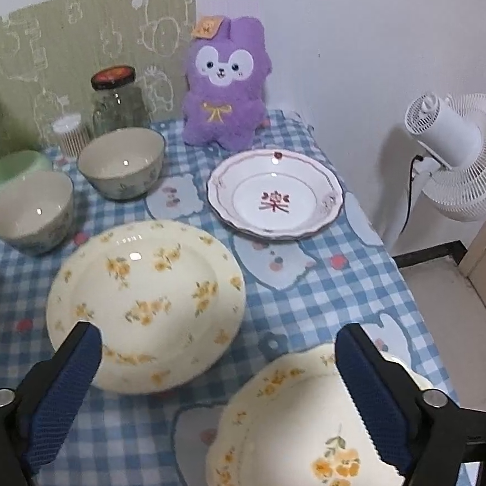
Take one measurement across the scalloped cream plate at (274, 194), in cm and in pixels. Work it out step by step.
True span ≈ 17.6 cm
Edge pixels: (207, 194), (342, 194)
Apparent span = 342 - 207 = 135 px
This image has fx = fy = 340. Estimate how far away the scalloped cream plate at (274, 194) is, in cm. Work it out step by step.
Distance = focal length * true span / apparent span = 340 * 17.6 / 135 = 44.3 cm
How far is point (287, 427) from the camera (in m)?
0.256
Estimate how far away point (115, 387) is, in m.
0.266
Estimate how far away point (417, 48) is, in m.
0.565
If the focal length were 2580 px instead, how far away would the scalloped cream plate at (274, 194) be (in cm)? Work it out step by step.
Distance = focal length * true span / apparent span = 2580 * 17.6 / 135 = 336.4 cm
